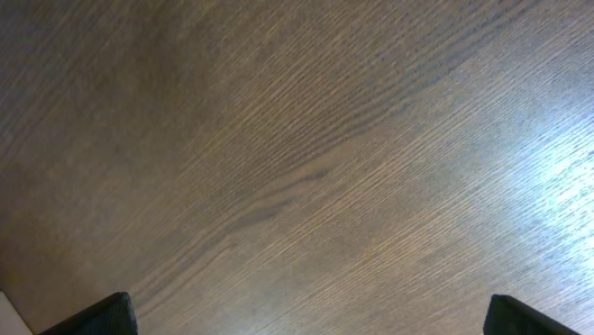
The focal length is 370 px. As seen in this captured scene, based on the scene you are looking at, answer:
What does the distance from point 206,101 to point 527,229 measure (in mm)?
246

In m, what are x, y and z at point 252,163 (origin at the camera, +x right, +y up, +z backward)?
(-0.033, 0.003, -0.270)

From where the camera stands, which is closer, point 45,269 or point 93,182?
point 93,182

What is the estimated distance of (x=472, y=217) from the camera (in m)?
0.254

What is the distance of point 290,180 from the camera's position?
10.60 inches

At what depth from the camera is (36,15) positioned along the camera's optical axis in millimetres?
265

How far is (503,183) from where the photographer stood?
0.244 m

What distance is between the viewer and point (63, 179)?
301mm

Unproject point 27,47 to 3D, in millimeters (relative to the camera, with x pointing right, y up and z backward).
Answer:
(-195, 86, -273)

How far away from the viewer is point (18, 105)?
0.944 ft

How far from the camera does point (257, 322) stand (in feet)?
1.023

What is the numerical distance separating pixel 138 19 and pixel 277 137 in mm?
123

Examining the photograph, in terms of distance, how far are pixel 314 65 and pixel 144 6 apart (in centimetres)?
12.2

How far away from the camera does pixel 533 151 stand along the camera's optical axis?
23.4 cm

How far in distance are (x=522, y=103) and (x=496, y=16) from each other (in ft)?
0.188

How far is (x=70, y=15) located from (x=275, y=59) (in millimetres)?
148

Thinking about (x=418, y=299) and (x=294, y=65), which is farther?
(x=418, y=299)

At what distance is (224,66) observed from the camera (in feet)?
0.832

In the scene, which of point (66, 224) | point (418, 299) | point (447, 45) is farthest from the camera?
point (66, 224)

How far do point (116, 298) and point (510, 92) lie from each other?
0.789ft

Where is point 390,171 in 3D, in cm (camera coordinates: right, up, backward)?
(6.6, -0.3, -25.5)

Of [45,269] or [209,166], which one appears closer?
[209,166]

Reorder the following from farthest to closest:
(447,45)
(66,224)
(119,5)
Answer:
1. (66,224)
2. (119,5)
3. (447,45)
